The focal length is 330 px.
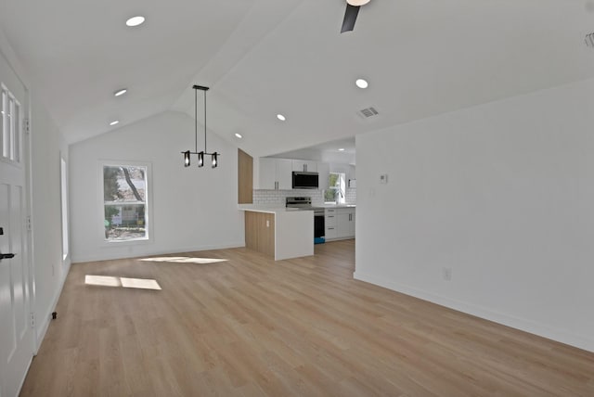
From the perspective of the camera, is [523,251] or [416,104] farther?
[416,104]

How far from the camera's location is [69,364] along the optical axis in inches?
99.2

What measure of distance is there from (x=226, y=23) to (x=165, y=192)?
4.70m

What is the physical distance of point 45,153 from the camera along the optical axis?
11.0 ft

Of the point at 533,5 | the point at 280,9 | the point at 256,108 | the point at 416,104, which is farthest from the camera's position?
the point at 256,108

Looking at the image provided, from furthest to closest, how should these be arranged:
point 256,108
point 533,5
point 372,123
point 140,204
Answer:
point 140,204 > point 256,108 > point 372,123 > point 533,5

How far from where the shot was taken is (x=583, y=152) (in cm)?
275

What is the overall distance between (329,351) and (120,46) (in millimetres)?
2915

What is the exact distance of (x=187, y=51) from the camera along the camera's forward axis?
3363 millimetres

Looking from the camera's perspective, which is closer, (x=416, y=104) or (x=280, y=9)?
(x=280, y=9)

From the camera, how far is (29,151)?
260 centimetres

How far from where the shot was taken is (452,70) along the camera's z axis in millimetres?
3061

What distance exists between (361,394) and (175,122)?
6.39 m

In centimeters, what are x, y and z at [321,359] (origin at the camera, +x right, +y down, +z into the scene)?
(19, 125, 258)

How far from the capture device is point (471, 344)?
2834 millimetres

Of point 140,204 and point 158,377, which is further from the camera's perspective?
point 140,204

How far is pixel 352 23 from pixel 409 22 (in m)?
0.87

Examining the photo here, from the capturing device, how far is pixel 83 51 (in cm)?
239

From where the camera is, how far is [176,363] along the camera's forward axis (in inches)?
100

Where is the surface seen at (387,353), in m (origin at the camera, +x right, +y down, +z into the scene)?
(0.73, 1.26, 2.68)

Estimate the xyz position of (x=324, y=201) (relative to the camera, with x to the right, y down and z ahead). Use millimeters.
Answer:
(763, 91, 9242)

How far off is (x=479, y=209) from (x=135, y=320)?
12.3 feet

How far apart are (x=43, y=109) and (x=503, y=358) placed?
4.70m
